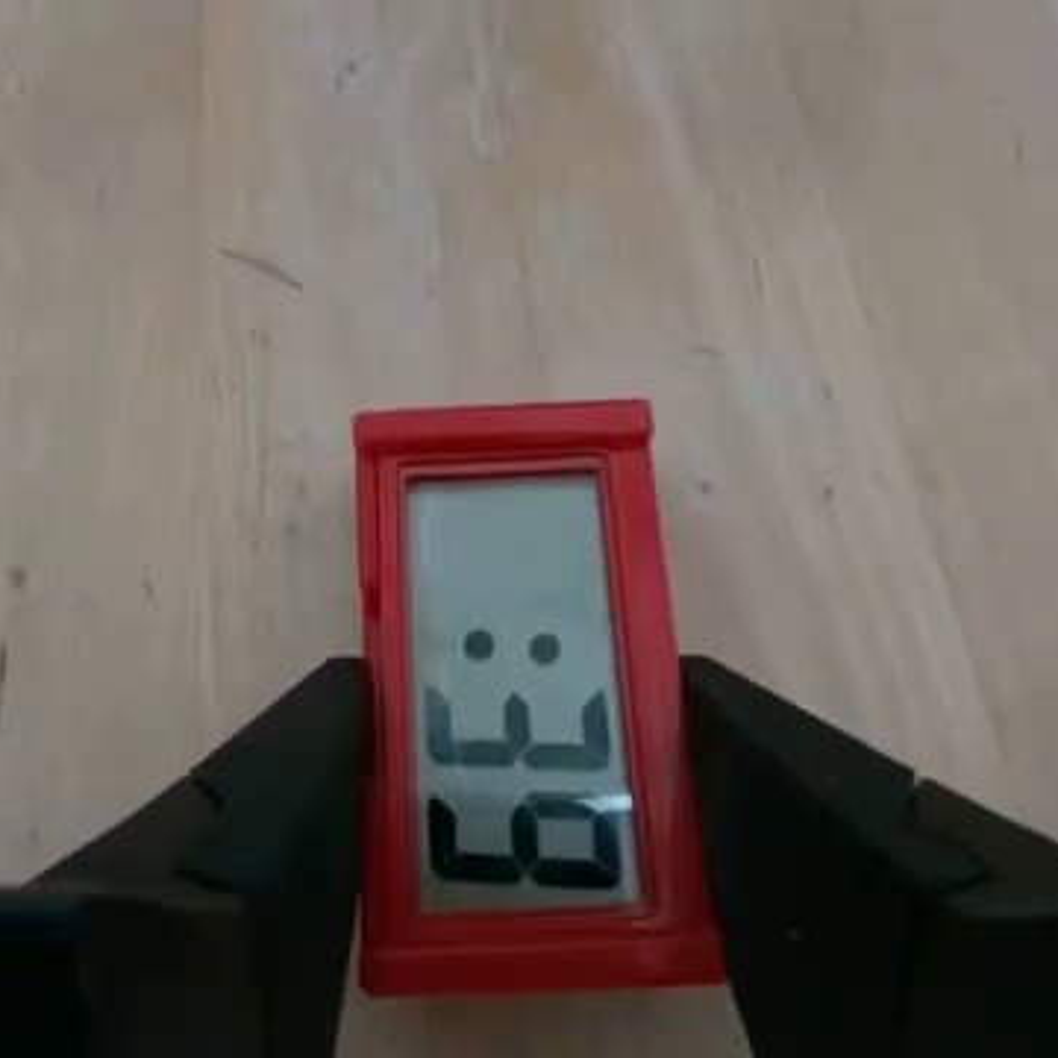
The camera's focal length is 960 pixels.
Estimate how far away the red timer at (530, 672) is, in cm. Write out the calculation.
Physical size ≈ 5.7 cm
Edges: (520, 407), (542, 989)
Size in pixels = √((542 − 520)² + (989 − 407)²) = 582 px
Distance = focal length × physical size / size in pixels = 960 × 5.7 / 582 = 9.4 cm
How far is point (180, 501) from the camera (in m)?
0.11
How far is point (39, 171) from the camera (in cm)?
12.6
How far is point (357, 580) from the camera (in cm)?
10.9
